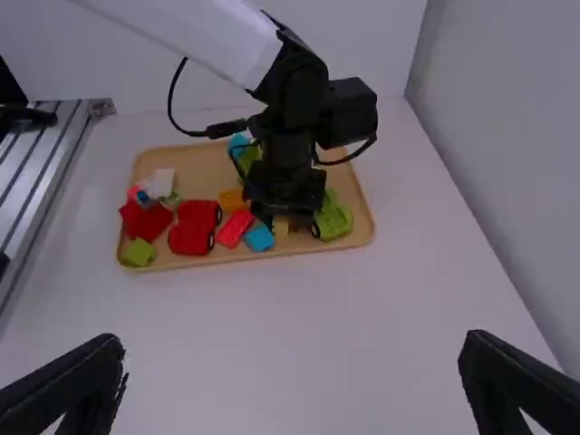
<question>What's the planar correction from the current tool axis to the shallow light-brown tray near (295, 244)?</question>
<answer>0.2 in to the right / 7.3 in down</answer>
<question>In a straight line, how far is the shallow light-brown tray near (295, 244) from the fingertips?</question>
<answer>16.9 in</answer>
